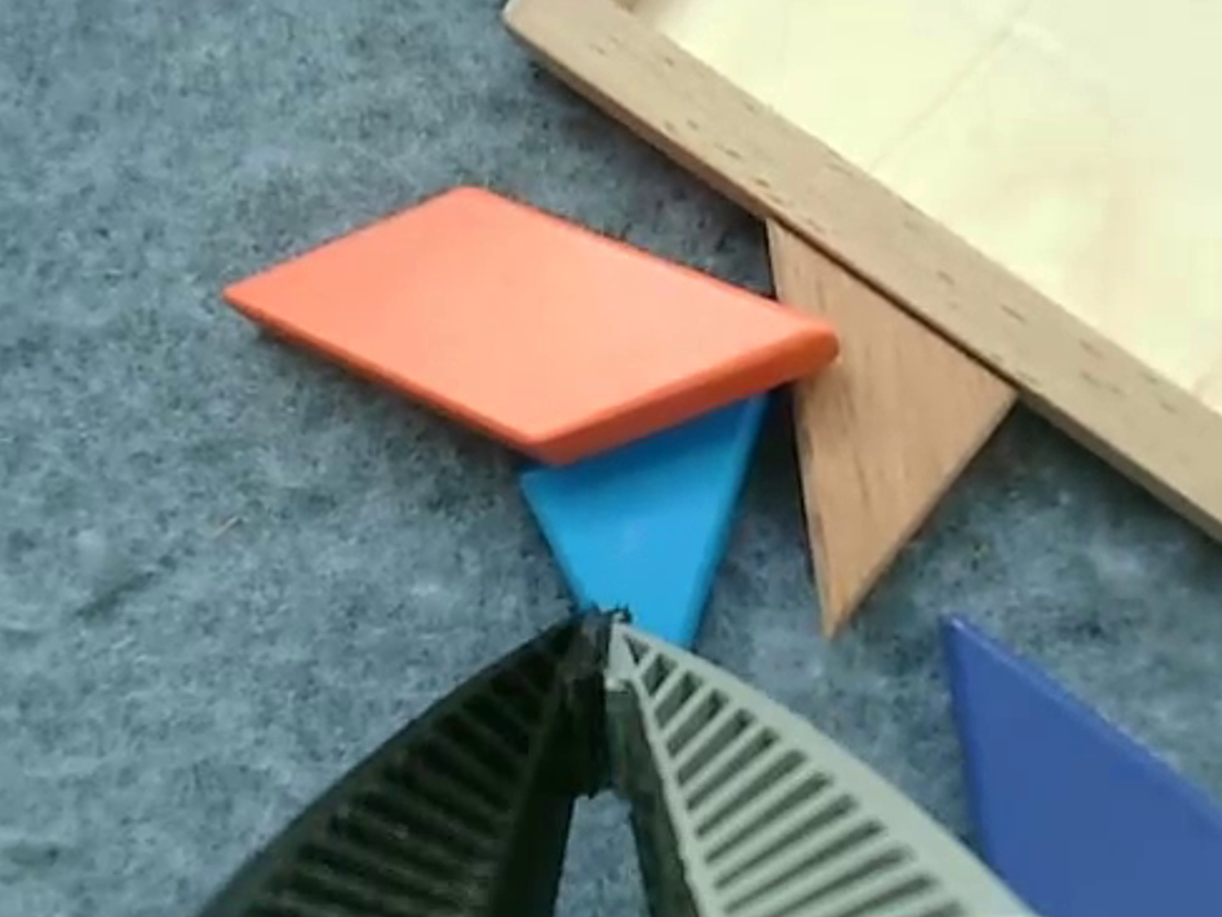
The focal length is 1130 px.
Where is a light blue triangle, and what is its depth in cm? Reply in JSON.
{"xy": [647, 517], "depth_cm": 12.5}
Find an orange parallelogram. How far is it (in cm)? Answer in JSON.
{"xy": [524, 316], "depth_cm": 12.2}
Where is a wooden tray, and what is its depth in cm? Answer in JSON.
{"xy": [870, 214], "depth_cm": 12.2}
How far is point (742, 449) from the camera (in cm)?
12.5
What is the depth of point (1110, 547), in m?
0.125
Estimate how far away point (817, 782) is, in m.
0.093
